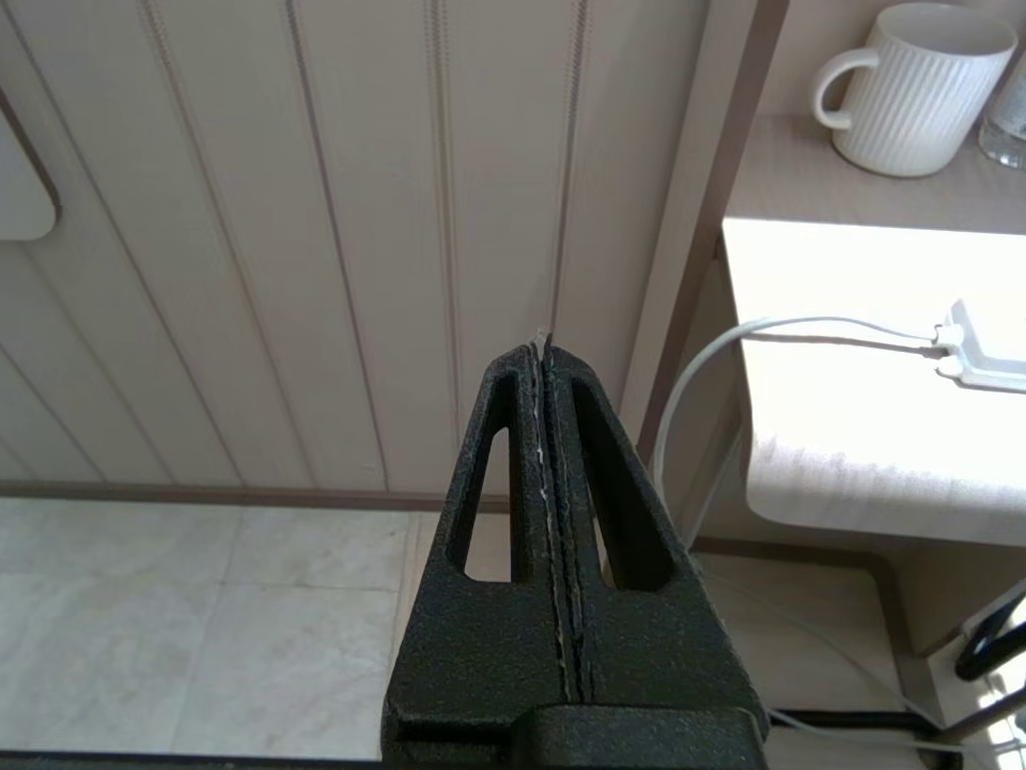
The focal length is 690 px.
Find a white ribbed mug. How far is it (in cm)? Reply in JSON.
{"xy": [929, 62], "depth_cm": 42.8}
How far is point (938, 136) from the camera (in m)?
0.462
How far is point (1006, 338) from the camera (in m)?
0.357
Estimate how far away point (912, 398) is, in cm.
36.5
